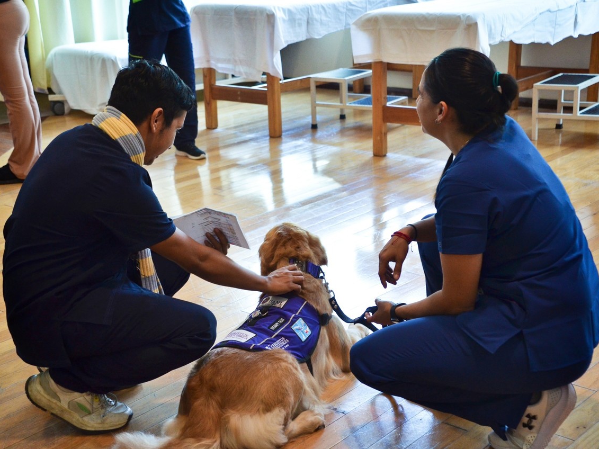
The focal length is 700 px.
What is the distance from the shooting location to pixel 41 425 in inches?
72.8

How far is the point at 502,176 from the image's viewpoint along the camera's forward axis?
4.84ft

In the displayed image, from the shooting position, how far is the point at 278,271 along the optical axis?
1.91 meters

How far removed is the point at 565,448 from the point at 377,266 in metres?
1.23

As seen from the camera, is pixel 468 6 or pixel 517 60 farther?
pixel 517 60

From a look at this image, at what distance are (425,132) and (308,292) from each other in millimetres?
546

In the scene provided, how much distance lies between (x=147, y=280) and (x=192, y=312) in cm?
17

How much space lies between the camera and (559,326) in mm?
1496

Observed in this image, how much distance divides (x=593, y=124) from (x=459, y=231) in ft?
13.2

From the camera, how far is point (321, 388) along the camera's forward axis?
1.92 metres

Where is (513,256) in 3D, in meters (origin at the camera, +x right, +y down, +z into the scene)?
(0.46, 0.07, 1.51)

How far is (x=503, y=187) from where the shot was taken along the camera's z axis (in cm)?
147

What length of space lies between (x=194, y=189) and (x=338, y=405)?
224cm

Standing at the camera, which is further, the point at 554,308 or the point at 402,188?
the point at 402,188

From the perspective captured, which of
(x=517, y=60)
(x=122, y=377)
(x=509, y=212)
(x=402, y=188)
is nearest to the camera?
(x=509, y=212)

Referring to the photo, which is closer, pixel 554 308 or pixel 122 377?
pixel 554 308

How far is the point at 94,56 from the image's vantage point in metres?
5.72

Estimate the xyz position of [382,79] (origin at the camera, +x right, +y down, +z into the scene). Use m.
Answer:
(0.51, -0.89, 4.32)

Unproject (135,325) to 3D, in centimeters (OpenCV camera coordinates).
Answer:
(-40, 25, 171)

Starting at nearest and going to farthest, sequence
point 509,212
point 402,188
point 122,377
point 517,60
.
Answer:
point 509,212 → point 122,377 → point 402,188 → point 517,60

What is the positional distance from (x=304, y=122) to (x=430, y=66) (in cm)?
399

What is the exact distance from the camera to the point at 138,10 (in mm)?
4102

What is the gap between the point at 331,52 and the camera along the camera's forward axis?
681 cm
